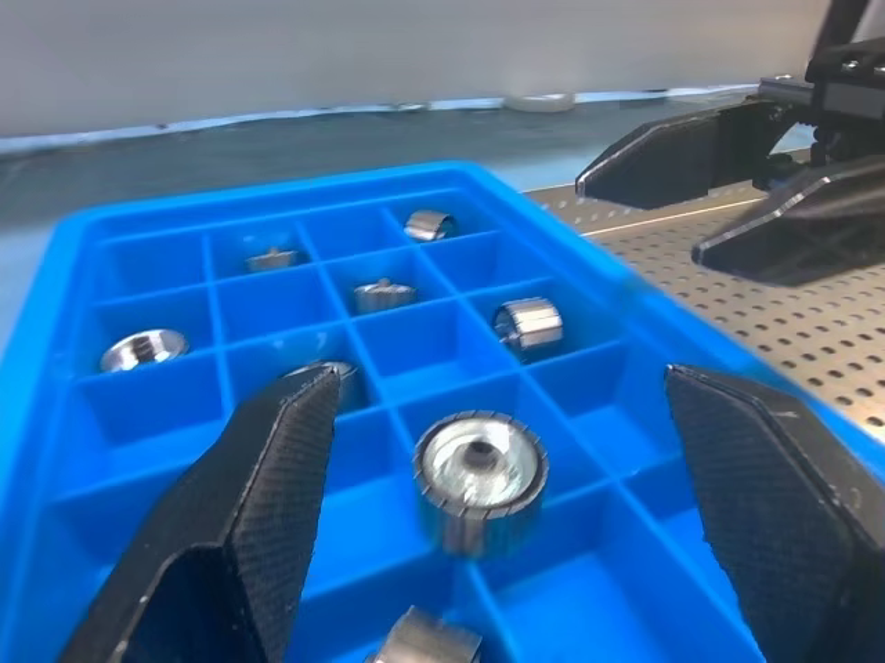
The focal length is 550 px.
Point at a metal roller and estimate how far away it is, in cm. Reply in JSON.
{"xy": [480, 466], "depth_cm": 15.3}
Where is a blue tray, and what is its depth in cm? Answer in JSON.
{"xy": [616, 579], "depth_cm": 17.3}
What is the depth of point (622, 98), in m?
0.724
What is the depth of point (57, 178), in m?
0.474
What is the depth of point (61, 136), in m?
0.527
